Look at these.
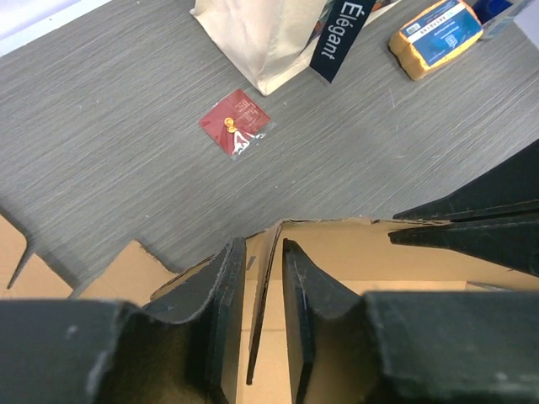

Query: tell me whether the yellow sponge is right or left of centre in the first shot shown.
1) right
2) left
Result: 1) right
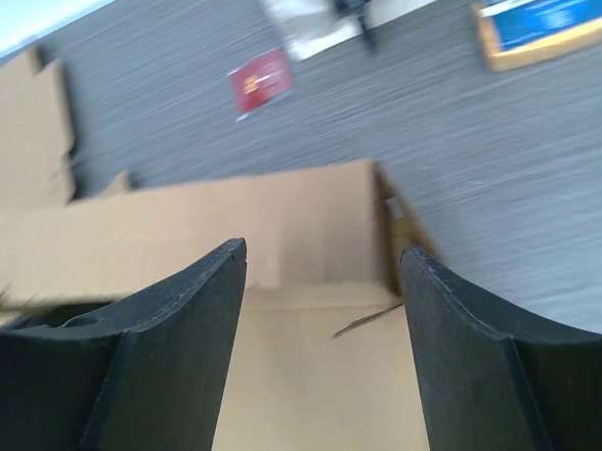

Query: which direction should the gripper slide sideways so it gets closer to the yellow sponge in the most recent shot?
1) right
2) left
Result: 1) right
